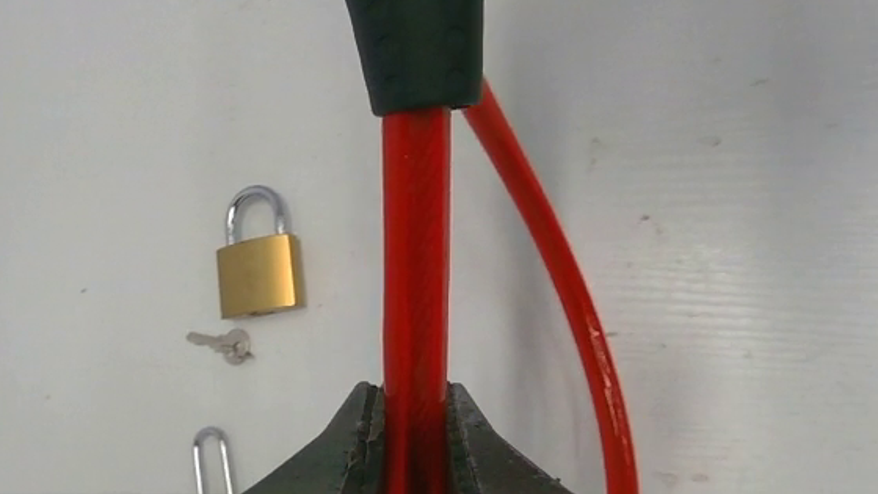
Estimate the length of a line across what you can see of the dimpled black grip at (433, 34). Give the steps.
Physical span: about 2.0 cm
Edges: (359, 42), (482, 30)
Span in the image = sqrt((482 - 359)^2 + (42 - 30)^2) = 124 px
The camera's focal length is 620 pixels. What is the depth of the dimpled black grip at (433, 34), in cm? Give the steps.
Depth = focal length * physical span / span in the image = 620 * 2.0 / 124 = 10.0 cm
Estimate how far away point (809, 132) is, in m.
0.253
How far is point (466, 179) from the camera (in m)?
0.305
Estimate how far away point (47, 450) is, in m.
0.395
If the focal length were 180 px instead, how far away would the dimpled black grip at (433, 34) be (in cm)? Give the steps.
Depth = focal length * physical span / span in the image = 180 * 2.0 / 124 = 2.9 cm
